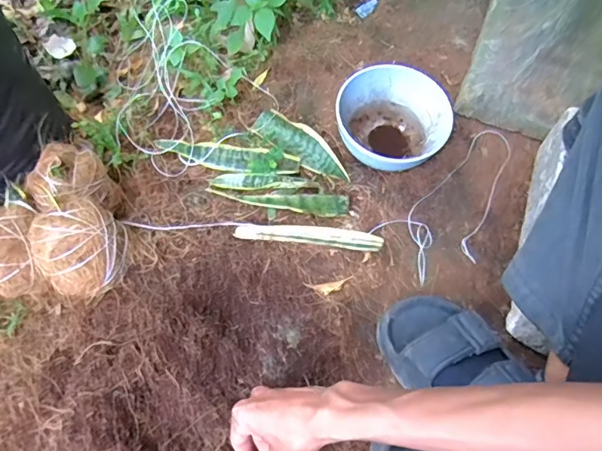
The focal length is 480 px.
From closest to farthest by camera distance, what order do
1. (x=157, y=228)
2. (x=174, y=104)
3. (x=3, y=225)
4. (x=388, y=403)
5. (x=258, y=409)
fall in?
(x=388, y=403) < (x=258, y=409) < (x=3, y=225) < (x=157, y=228) < (x=174, y=104)

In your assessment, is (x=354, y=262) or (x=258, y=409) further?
(x=354, y=262)

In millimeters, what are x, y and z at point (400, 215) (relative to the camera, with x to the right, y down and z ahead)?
(133, -14, 649)

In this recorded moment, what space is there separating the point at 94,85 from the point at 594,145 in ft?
2.183

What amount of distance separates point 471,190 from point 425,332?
8.81 inches

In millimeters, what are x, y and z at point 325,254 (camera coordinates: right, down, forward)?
(31, 37, 620)

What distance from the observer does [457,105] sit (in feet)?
2.320

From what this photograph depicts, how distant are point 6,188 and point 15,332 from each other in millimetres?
170

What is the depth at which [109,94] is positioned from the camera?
28.92 inches

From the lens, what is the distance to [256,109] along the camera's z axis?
28.04 inches

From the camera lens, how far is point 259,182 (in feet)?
2.124

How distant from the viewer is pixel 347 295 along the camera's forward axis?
596 millimetres

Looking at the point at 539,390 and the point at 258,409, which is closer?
the point at 539,390

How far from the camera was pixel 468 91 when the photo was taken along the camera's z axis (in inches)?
27.40

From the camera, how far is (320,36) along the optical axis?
2.563 ft

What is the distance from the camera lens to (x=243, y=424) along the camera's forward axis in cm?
40.7

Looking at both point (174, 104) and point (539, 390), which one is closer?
point (539, 390)

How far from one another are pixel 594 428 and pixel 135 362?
40.9 cm

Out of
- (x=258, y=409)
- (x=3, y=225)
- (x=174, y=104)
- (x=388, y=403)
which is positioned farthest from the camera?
(x=174, y=104)

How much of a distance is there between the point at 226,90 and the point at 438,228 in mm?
351

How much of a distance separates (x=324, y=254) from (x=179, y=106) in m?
0.307

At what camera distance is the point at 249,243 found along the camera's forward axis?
24.33 inches

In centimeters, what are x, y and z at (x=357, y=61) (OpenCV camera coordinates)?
(8.8, -25.7, 75.9)
